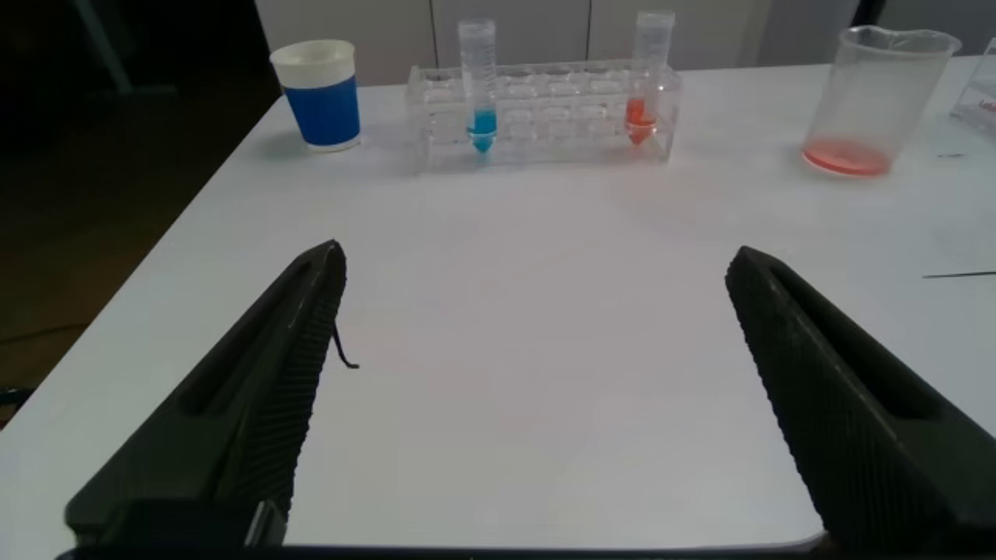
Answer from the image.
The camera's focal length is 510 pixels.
the blue-banded paper cup width, estimated ... 6.2 centimetres
length (the blue-banded paper cup) ... 10.3 centimetres
